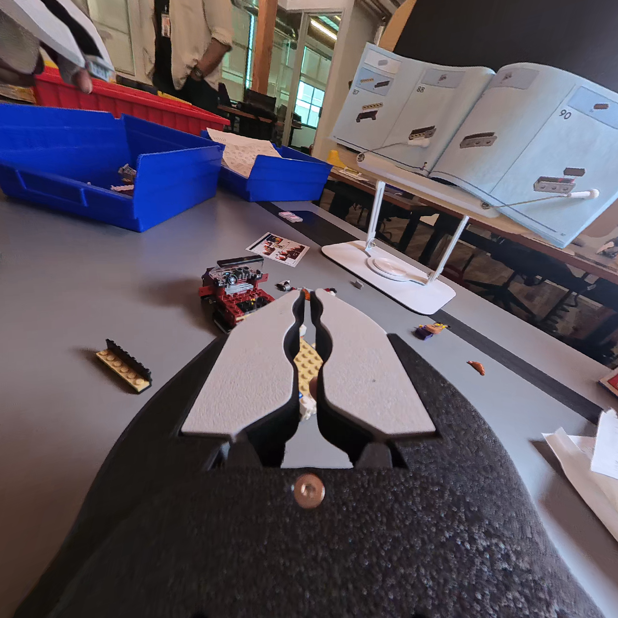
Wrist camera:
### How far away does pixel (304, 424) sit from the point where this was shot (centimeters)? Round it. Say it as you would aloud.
Twenty centimetres

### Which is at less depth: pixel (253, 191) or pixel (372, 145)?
Pixel (372, 145)

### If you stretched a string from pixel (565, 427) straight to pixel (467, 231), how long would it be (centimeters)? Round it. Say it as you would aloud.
One hundred fifty centimetres

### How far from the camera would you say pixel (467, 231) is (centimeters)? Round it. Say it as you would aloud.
One hundred fifty centimetres

